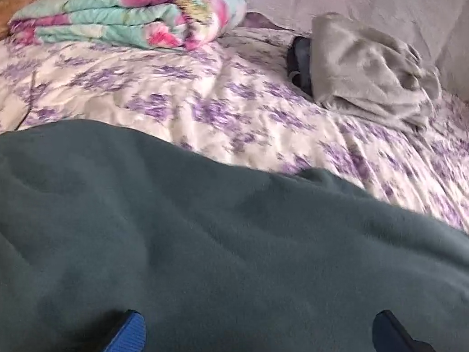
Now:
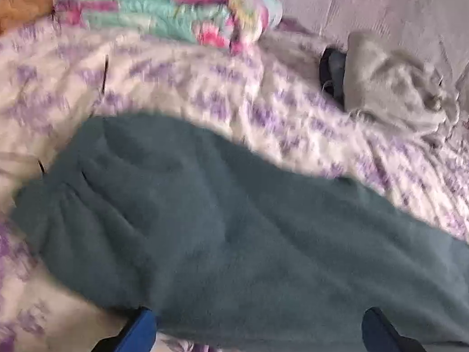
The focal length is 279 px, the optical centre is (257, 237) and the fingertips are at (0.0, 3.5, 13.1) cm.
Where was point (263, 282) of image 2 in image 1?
[196, 310]
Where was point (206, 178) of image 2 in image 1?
[121, 190]
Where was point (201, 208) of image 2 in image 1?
[114, 228]
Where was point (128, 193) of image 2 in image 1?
[25, 220]
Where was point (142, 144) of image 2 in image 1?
[43, 159]
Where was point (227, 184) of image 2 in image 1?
[149, 194]
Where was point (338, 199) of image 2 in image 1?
[299, 197]
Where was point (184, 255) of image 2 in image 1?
[94, 289]
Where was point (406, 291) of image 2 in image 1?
[394, 296]
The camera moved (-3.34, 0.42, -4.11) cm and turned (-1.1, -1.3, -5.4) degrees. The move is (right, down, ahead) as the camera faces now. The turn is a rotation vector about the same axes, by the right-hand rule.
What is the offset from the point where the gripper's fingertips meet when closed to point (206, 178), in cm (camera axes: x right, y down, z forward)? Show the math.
In image 1: (121, 190)
Lens distortion: too large to triangulate
Depth by eye ~ 17.7 cm
Right of the camera = (x - centre x) * depth / focal length = (206 - 257) * 17.7 / 279 = -3.2 cm
Down from the camera = (y - centre y) * depth / focal length = (178 - 237) * 17.7 / 279 = -3.7 cm
Offset = (right, down, depth) - fingertips = (-3.2, -3.7, 17.7) - (0.0, 3.5, 13.1) = (-3.2, -7.2, 4.6) cm
If I closed now, would that point be between the fingertips? no
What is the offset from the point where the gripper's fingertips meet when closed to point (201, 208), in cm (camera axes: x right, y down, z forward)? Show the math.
In image 1: (114, 228)
Lens distortion: too large to triangulate
Depth by eye ~ 16.4 cm
Right of the camera = (x - centre x) * depth / focal length = (201 - 257) * 16.4 / 279 = -3.3 cm
Down from the camera = (y - centre y) * depth / focal length = (208 - 237) * 16.4 / 279 = -1.7 cm
Offset = (right, down, depth) - fingertips = (-3.3, -1.7, 16.4) - (0.0, 3.5, 13.1) = (-3.3, -5.2, 3.3) cm
If I closed now, would that point be between the fingertips? no
